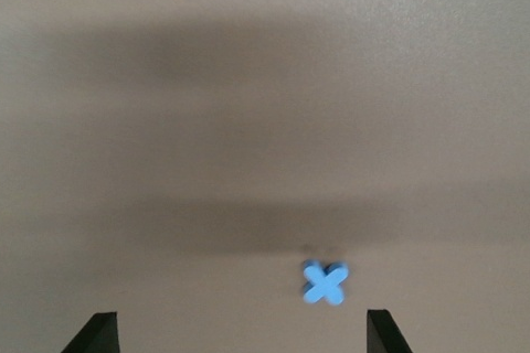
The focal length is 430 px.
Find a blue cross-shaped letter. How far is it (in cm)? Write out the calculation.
Location: (325, 282)
Edges: (307, 281), (343, 283)
Size in pixels = sqrt((343 - 307)^2 + (283 - 281)^2) = 36 px
Real size: about 2.2 cm
Distance = focal length * real size / size in pixels = 430 * 2.2 / 36 = 26.3 cm
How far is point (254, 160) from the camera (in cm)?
23.0
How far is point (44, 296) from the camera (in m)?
0.265
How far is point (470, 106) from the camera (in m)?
0.214
